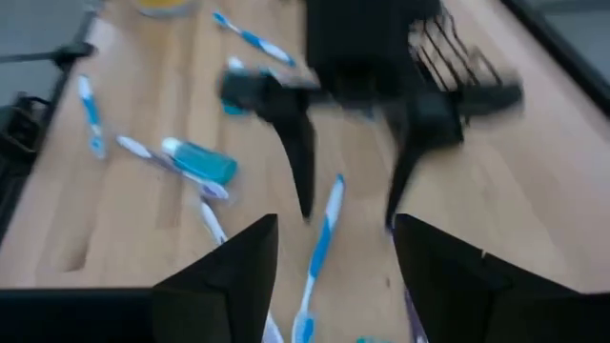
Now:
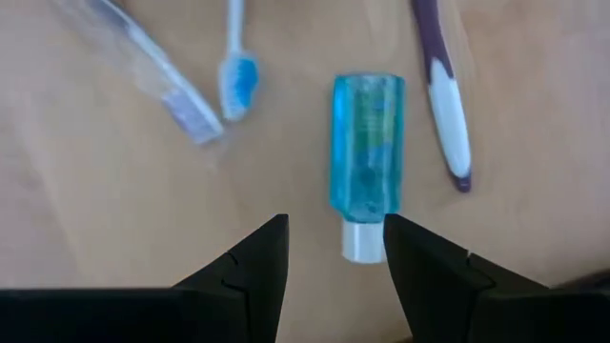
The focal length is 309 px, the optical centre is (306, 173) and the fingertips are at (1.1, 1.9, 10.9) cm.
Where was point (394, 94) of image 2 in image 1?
out of view
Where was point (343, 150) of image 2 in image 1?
out of view
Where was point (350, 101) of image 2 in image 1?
out of view
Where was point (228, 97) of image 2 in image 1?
[295, 340]
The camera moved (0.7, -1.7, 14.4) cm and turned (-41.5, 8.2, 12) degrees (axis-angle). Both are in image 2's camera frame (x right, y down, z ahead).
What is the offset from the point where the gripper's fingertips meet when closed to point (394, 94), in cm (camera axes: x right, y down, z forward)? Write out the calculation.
Same point in image 1: out of view, so can't triangulate
Estimated depth ≈ 14.2 cm
Right of the camera = (x - centre x) · depth / focal length = (394 - 306) · 14.2 / 309 = 4.0 cm
Down from the camera = (y - centre y) · depth / focal length = (94 - 173) · 14.2 / 309 = -3.6 cm
Offset = (right, down, depth) - fingertips = (4.0, -3.6, 14.2) - (1.1, 1.9, 10.9) = (2.9, -5.5, 3.3) cm
Between the fingers? no
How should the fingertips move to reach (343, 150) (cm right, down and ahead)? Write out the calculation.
Same point in image 1: out of view, so can't triangulate
Estimated depth ≈ 14.4 cm
Right of the camera = (x - centre x) · depth / focal length = (343 - 306) · 14.4 / 309 = 1.7 cm
Down from the camera = (y - centre y) · depth / focal length = (150 - 173) · 14.4 / 309 = -1.1 cm
Offset = (right, down, depth) - fingertips = (1.7, -1.1, 14.4) - (1.1, 1.9, 10.9) = (0.6, -3.0, 3.5) cm
Between the fingers? no
